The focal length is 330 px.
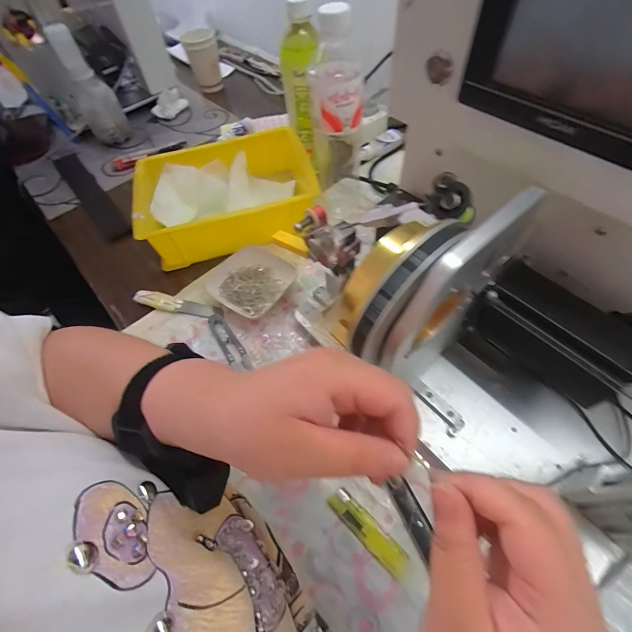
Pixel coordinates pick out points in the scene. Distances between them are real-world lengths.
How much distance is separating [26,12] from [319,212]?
0.75 metres

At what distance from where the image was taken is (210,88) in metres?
0.74

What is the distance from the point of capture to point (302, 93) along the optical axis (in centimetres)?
46.1

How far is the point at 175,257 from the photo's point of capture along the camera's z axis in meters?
0.46

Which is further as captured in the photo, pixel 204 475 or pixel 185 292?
pixel 185 292

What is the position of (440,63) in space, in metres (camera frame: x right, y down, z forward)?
(0.087, -0.176, 0.233)

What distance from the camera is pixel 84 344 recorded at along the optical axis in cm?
26.2

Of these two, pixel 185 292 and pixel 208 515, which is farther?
pixel 185 292

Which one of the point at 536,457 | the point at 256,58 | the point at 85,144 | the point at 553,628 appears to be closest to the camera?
the point at 553,628

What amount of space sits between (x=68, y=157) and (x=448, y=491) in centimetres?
80.3

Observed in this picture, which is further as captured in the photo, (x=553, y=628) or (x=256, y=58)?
(x=256, y=58)

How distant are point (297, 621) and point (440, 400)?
0.21 metres

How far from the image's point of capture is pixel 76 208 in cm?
56.2

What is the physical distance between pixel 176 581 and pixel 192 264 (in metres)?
0.38

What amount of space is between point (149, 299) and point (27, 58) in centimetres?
57.5

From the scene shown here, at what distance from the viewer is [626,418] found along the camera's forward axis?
0.31m

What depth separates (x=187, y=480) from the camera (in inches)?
9.21

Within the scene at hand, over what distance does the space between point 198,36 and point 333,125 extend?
0.46 meters

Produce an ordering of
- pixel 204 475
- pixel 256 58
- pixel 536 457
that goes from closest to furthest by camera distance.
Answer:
1. pixel 204 475
2. pixel 536 457
3. pixel 256 58

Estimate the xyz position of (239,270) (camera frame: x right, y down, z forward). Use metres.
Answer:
(-0.104, -0.062, 0.455)

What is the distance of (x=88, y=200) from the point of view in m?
0.59

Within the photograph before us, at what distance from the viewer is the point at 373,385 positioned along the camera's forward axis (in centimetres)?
15.9

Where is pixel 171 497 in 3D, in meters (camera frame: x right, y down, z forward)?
(-0.099, 0.124, 0.229)
